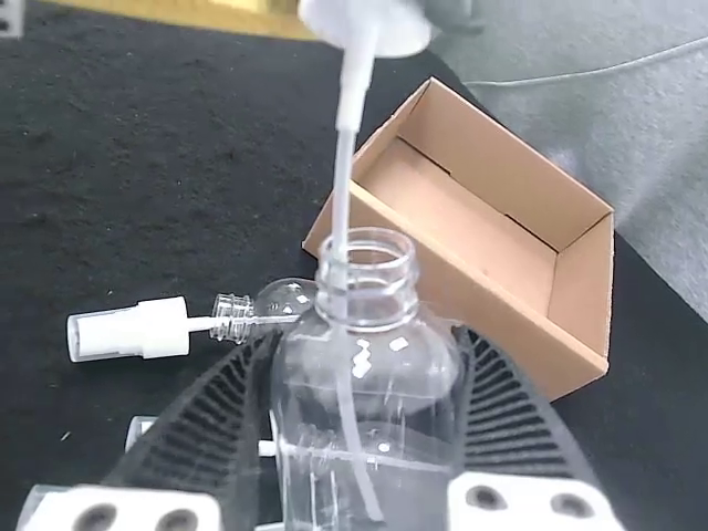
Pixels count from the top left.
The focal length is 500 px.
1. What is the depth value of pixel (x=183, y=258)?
23 cm
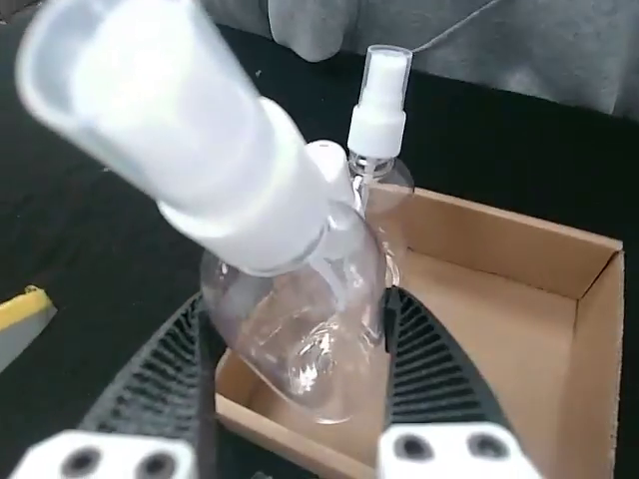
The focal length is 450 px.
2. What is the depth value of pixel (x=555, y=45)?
32 cm
